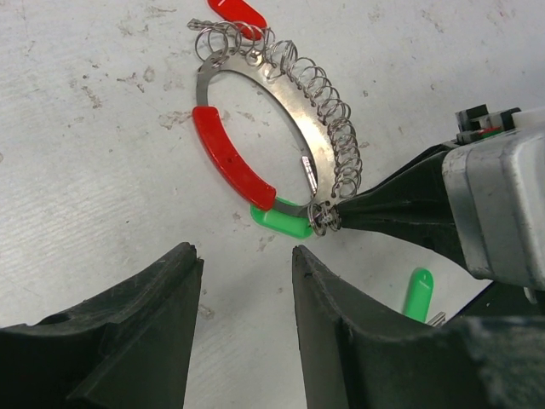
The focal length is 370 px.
sensor-to-scuffed white table at (50,128) distance: 20.4 centimetres.
depth diff the surface at (75,74) - the surface at (158,273): 10.9 centimetres.
measured distance the scuffed white table at (50,128) to the surface at (342,235): 20.1 centimetres.
more distant of the surface at (103,391) / the surface at (291,51): The surface at (291,51).
